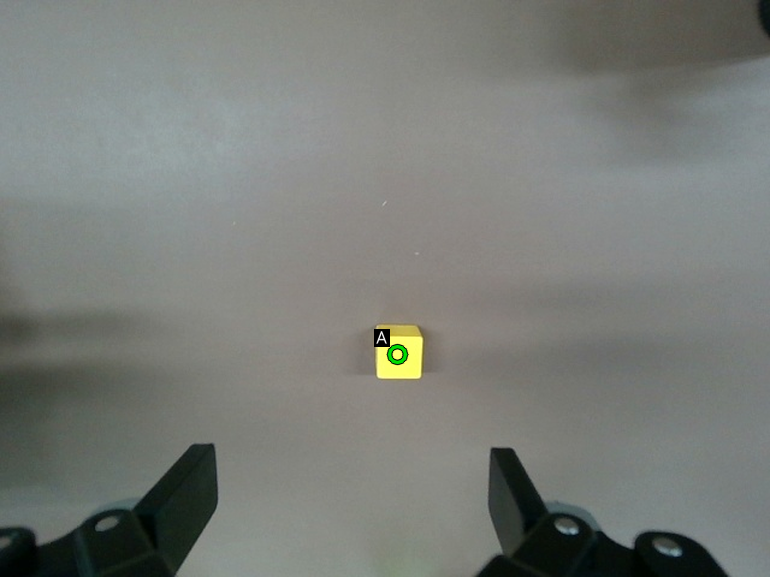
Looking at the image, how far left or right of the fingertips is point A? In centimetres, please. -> 2.5 centimetres right.
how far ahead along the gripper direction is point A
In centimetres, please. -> Approximately 34.8 centimetres.
